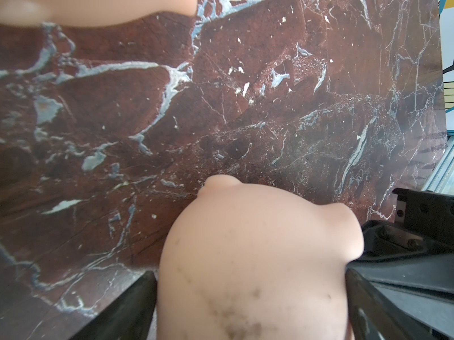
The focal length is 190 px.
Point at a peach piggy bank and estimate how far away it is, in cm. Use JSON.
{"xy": [259, 249], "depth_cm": 7.7}
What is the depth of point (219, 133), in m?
0.15
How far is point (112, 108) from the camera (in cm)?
11.6
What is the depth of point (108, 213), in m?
0.12
